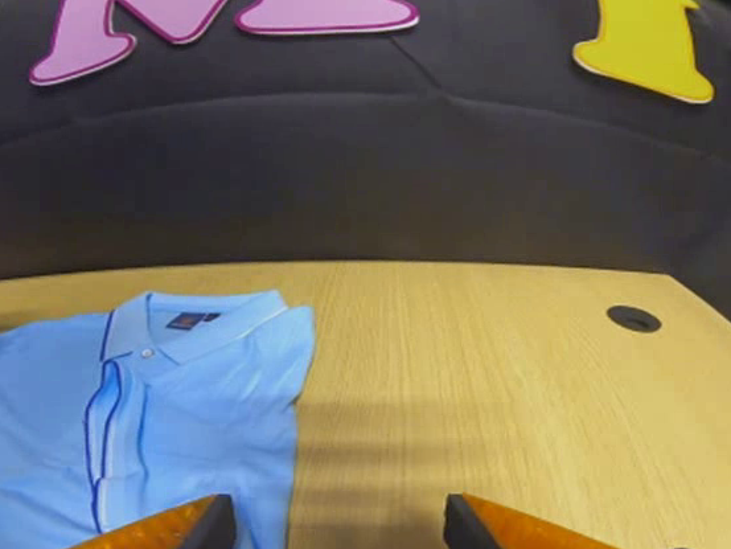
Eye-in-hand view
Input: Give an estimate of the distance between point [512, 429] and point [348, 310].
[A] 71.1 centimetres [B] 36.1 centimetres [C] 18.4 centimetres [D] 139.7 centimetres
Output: C
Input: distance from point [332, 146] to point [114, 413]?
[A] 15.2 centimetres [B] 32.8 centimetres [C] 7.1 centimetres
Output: B
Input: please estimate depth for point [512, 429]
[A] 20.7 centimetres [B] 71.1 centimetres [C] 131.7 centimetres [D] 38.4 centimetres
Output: A
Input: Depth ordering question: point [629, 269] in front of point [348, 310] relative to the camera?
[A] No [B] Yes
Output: A
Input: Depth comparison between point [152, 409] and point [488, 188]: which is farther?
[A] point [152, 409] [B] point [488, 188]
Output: B
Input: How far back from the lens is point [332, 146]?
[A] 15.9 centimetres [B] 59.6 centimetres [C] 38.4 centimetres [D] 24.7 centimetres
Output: C
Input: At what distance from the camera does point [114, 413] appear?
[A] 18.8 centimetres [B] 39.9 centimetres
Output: A
